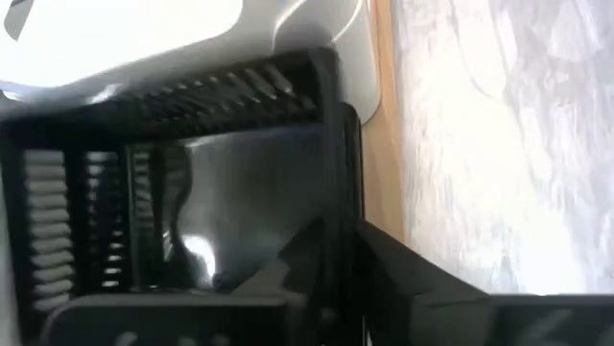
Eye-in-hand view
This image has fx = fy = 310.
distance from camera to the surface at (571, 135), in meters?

Depth: 0.195 meters.

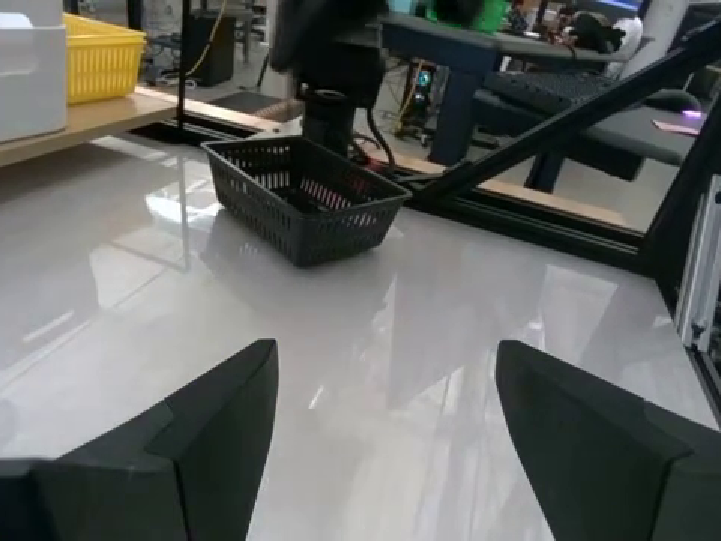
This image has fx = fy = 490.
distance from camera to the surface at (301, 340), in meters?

Depth: 0.320 meters.

